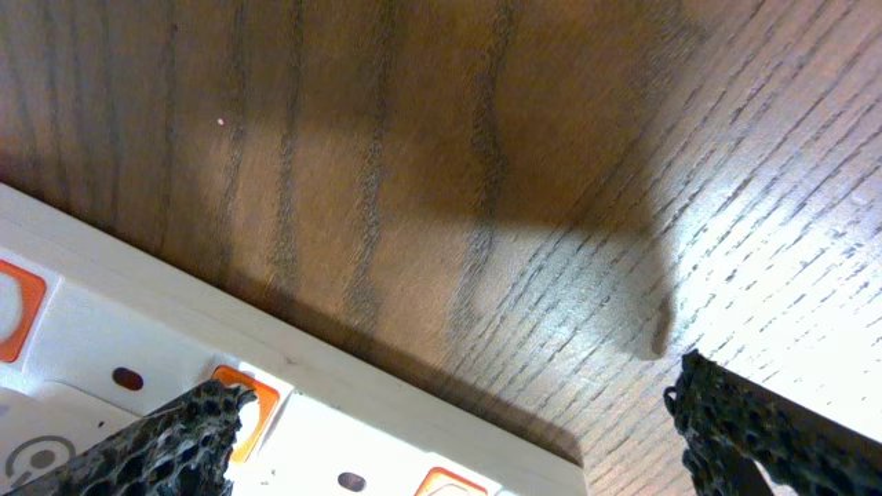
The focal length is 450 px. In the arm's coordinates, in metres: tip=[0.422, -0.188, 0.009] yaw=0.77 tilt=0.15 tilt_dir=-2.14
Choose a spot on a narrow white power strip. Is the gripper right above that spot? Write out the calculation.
Narrow white power strip: at (120, 331)
Going straight down, the gripper lands at: (447, 353)
Gap right in the image ≈ -0.067 m
Gap up in the image ≈ 0.015 m
Image right, in the arm's axes = (cos(yaw), sin(yaw)) = (cos(0.77), sin(0.77)) = (0.718, 0.696)
Image up, in the arm's axes = (-sin(yaw), cos(yaw)) = (-0.696, 0.718)
Move = gap right × image right + gap up × image up = -0.067 × (0.718, 0.696) + 0.015 × (-0.696, 0.718) = (-0.059, -0.036) m
Target = tip + move = (0.422, -0.188) + (-0.059, -0.036) = (0.363, -0.224) m
Distance to move = √((-0.059)² + (-0.036)²) = 0.069 m
Lined up (within 0.02 m)? 0.069 ≥ 0.02, so no
